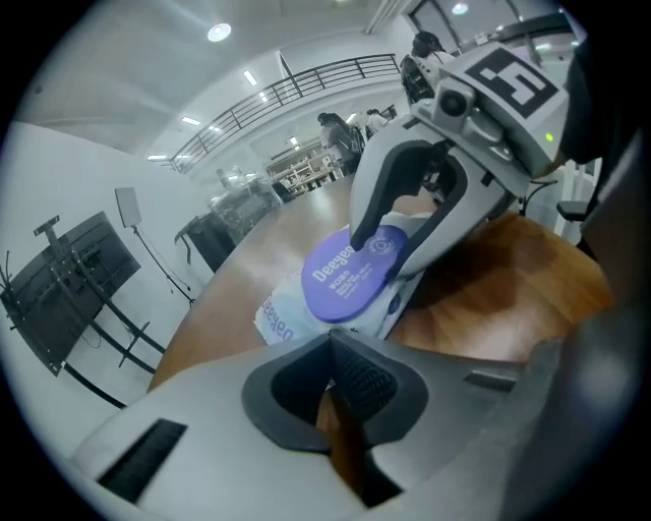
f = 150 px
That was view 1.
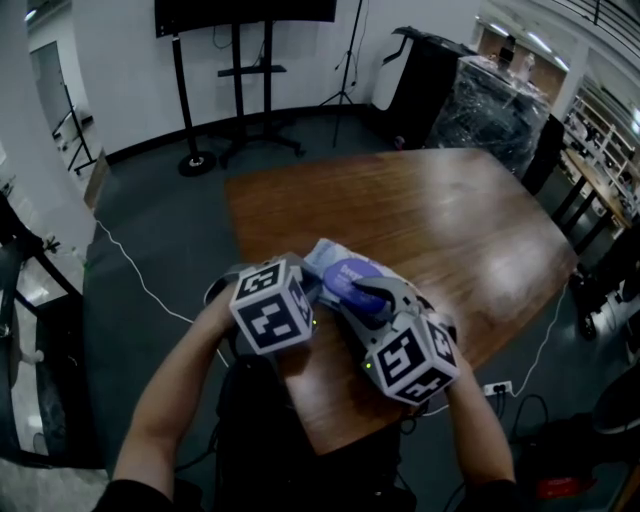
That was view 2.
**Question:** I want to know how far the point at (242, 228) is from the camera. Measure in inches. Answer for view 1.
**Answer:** 49.2

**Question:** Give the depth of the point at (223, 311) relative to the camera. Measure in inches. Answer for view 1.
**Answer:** 8.8

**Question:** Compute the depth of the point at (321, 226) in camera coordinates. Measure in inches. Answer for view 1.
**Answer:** 13.4

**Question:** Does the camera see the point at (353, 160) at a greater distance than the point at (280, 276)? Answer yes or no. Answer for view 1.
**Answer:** Yes

